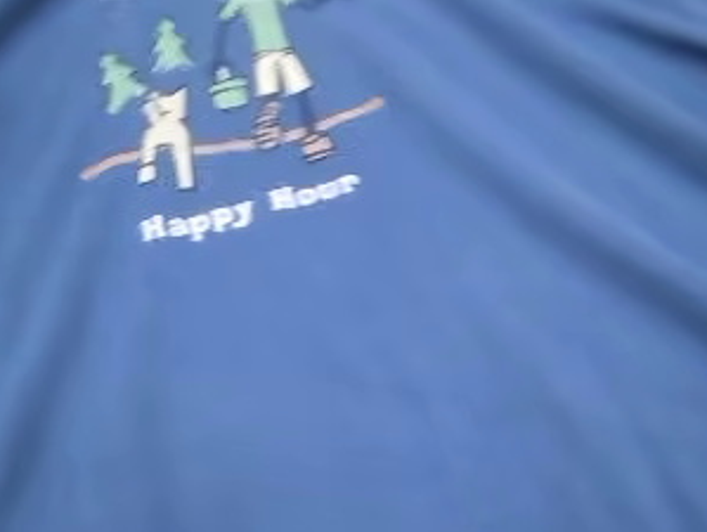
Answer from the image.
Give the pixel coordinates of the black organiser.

I can't see the black organiser here.

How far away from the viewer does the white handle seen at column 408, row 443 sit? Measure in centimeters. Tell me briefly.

I can't find the white handle in this picture.

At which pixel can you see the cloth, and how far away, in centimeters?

column 592, row 360, 24.6 cm

